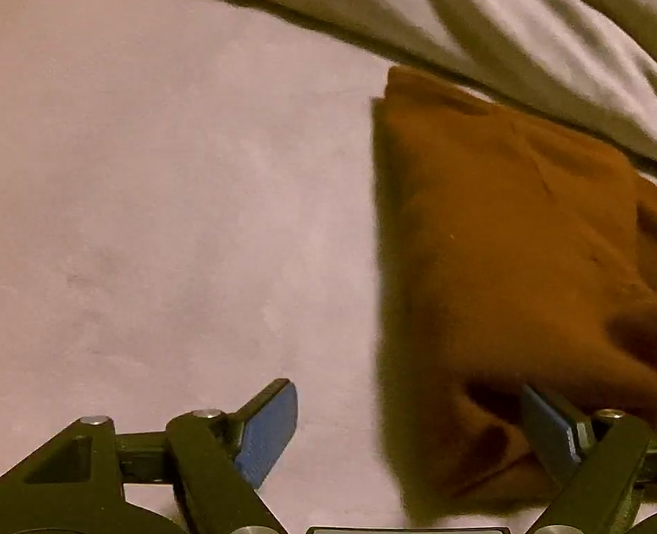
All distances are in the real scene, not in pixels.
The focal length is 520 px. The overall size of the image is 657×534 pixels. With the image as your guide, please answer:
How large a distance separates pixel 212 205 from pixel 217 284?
0.158 ft

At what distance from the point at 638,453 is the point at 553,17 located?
402 mm

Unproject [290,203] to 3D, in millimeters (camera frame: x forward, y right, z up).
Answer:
(269, -20, 33)

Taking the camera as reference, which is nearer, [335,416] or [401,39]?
[335,416]

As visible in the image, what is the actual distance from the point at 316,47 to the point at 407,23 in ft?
0.247

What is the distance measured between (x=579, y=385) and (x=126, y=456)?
137 mm

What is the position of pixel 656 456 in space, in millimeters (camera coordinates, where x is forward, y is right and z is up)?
(77, 60, -37)

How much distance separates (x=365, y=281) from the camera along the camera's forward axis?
247 mm

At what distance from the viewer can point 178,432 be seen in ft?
0.307

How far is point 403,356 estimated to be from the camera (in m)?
0.225

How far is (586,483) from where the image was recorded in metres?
0.069

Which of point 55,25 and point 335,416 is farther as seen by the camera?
point 55,25

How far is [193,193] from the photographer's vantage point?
256 millimetres

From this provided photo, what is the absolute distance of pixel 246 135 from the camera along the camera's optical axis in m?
0.292

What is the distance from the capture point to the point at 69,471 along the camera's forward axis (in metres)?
0.083

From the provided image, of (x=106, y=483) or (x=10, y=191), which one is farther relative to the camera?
(x=10, y=191)

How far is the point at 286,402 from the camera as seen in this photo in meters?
0.129
